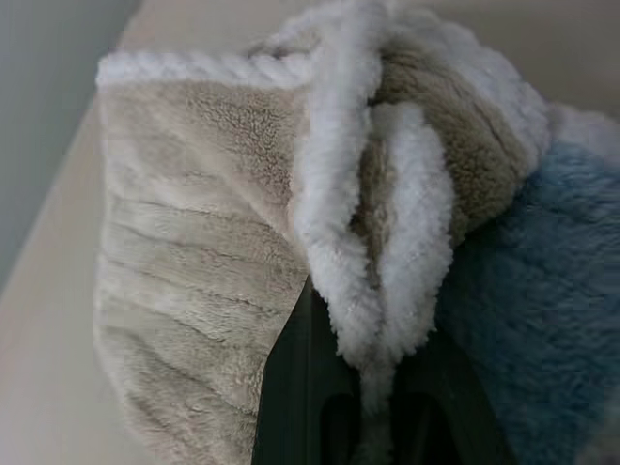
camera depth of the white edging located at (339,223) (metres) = 0.062
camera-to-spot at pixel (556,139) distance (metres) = 0.075
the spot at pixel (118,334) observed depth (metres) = 0.122
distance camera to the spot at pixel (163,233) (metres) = 0.121
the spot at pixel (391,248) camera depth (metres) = 0.061
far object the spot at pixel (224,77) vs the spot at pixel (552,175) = spot at pixel (224,77)
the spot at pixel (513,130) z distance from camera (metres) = 0.074
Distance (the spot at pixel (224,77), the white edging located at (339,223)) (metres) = 0.061
